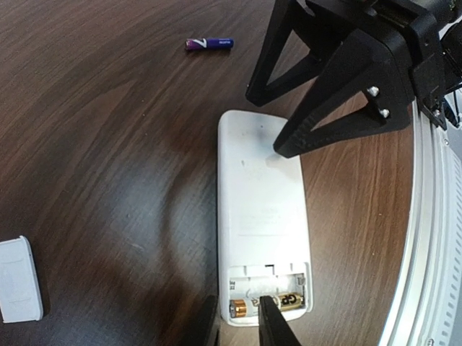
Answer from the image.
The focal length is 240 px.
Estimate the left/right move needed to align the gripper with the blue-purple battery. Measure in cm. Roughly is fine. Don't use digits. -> four centimetres left
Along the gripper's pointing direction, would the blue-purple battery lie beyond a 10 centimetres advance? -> yes
